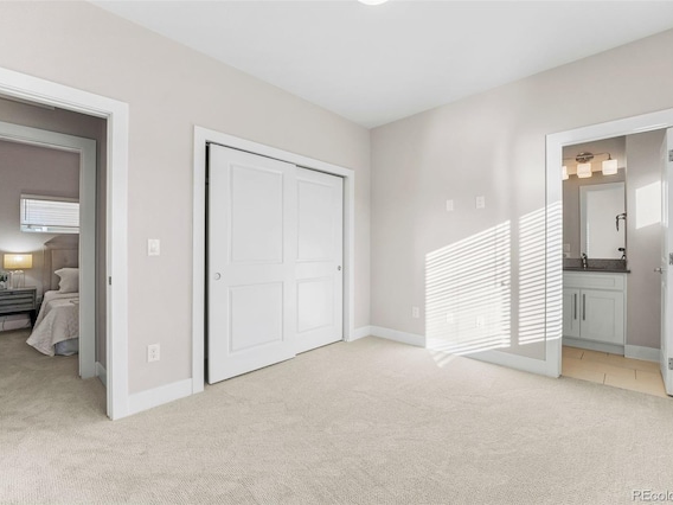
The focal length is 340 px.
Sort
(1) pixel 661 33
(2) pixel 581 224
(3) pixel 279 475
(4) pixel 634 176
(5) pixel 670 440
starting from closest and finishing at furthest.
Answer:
(3) pixel 279 475, (5) pixel 670 440, (1) pixel 661 33, (4) pixel 634 176, (2) pixel 581 224

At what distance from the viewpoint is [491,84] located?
3.31 metres

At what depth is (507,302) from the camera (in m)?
3.34

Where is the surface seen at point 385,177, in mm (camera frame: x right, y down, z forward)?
(612, -946, 4323)

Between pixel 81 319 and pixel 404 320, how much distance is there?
3.30 m

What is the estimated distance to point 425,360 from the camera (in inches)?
137

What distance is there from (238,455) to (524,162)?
327 centimetres

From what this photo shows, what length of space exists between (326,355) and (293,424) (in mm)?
1478

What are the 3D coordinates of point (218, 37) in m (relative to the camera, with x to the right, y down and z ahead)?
(-0.88, -1.60, 2.54)

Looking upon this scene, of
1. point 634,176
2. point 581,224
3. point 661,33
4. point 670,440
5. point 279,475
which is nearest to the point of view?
point 279,475

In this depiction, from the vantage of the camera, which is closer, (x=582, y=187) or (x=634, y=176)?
(x=634, y=176)

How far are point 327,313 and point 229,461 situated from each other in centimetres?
232

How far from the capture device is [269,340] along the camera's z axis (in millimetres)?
3301

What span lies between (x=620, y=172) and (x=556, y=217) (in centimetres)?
206

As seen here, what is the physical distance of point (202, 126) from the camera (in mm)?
2727

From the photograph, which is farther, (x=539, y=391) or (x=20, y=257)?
(x=20, y=257)

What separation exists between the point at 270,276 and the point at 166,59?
1946 mm

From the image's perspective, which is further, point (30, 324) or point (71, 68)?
point (30, 324)

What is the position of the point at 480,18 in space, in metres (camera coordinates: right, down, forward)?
(0.98, -1.60, 2.36)

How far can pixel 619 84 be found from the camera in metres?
2.72

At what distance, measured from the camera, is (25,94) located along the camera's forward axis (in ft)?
6.30

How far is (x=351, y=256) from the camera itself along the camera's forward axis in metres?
4.20

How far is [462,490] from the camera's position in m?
1.60
